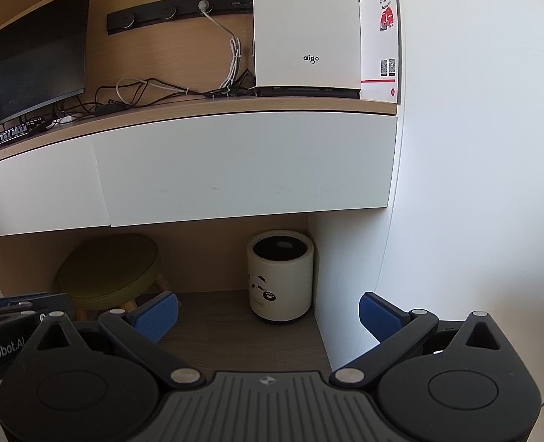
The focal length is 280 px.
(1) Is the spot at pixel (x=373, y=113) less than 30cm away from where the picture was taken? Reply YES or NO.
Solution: NO.
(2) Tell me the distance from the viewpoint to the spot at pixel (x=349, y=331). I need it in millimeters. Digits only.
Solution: 641
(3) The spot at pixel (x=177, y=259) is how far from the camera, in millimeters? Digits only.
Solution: 1022
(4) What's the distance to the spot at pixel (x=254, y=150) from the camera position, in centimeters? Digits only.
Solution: 37.9
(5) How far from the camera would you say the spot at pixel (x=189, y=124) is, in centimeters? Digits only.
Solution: 35.2
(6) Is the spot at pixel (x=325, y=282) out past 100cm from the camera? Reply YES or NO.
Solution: NO.
